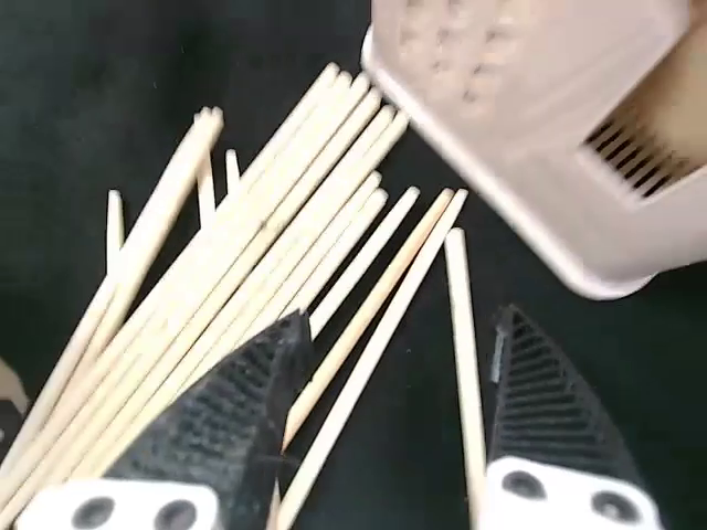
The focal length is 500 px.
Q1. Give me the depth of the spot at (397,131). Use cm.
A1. Roughly 19.7 centimeters.

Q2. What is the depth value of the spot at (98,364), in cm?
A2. That's 17.8 centimeters.

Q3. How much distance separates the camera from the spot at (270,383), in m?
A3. 0.106 meters.

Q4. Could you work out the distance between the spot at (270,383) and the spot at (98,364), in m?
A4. I get 0.102 meters.

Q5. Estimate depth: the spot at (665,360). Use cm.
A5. It's about 17.6 centimeters away.

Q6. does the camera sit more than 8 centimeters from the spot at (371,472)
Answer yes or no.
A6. Yes.

